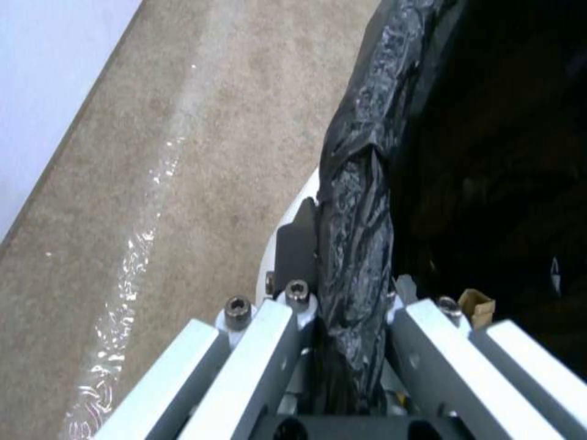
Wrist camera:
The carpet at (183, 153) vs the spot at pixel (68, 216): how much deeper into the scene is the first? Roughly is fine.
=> 4 inches
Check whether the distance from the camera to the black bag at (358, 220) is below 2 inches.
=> no
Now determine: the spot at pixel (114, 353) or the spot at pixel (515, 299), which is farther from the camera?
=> the spot at pixel (114, 353)
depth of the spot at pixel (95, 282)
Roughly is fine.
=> 16 inches
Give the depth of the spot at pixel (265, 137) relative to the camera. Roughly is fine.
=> 24 inches
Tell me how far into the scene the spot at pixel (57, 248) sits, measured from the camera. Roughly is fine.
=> 16 inches
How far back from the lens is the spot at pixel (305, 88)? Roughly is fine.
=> 28 inches
